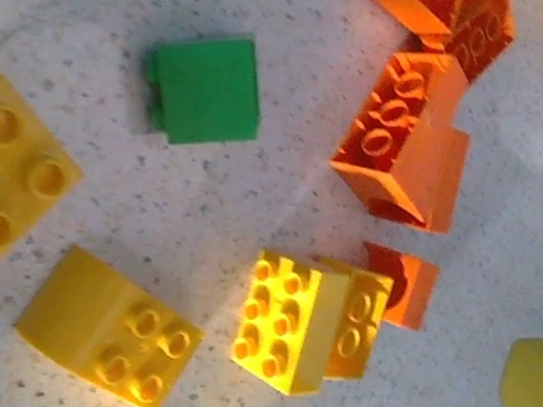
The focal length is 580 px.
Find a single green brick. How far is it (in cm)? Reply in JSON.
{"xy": [204, 90], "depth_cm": 17.7}
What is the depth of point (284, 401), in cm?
26.0
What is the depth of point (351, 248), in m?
0.274
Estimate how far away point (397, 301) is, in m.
0.257
